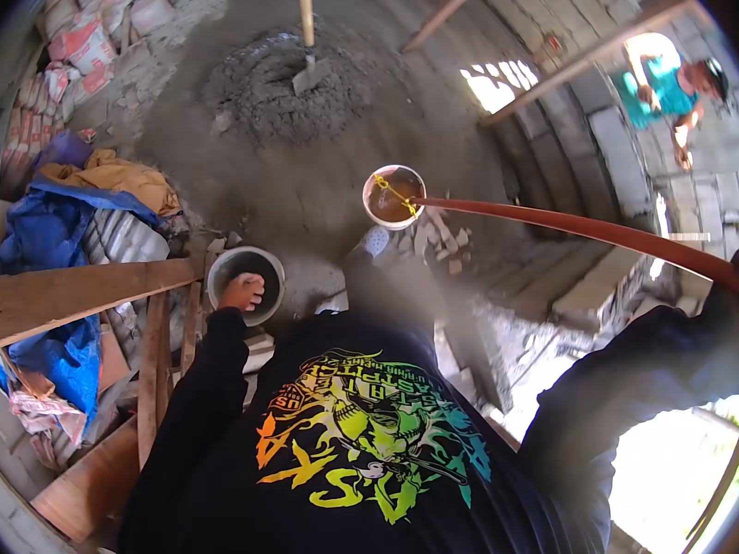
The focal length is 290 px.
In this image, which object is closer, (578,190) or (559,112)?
(559,112)

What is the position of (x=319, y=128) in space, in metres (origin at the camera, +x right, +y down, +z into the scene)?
(-0.240, -0.733, 1.252)

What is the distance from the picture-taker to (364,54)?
4.071 feet

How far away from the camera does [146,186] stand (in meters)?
0.951

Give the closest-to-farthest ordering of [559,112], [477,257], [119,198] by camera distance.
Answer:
[119,198]
[559,112]
[477,257]

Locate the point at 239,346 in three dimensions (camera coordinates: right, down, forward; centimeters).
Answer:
(-23.8, 12.9, 47.5)

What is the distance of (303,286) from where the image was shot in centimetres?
135.9

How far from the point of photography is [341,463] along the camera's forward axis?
0.180m

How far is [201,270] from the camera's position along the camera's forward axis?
1148 millimetres

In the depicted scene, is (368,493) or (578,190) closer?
(368,493)

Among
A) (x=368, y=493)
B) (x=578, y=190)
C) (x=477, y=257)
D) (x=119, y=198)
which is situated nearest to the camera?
(x=368, y=493)

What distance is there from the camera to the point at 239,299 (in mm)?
538

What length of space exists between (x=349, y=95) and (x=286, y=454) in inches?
59.02

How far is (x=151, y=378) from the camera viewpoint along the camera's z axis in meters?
0.711

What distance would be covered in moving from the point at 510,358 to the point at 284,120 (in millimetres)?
1888

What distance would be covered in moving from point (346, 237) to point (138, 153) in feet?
4.488

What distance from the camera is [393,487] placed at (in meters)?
0.168

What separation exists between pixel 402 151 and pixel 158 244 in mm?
1251

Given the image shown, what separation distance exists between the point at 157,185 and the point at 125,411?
131.7cm

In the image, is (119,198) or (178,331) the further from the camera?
(178,331)

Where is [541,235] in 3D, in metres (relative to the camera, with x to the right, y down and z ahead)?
(1.024, -0.252, 1.457)

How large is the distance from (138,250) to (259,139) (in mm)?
802

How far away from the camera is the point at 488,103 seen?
1.463 meters
